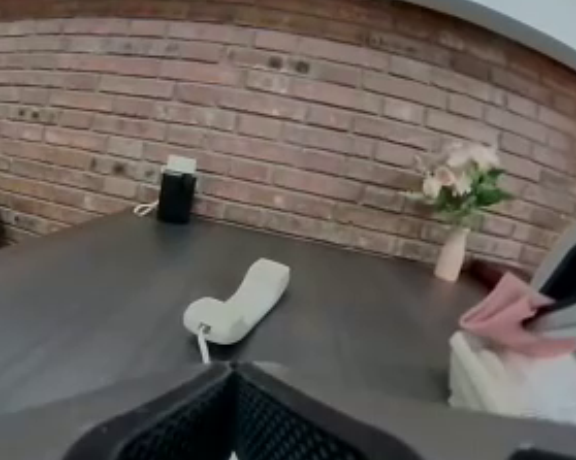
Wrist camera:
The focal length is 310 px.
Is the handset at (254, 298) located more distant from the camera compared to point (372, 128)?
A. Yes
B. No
B
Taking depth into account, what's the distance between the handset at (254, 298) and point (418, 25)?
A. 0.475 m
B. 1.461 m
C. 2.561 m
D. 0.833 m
D
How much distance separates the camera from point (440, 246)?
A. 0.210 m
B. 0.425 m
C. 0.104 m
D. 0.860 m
D
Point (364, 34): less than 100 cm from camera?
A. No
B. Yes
B
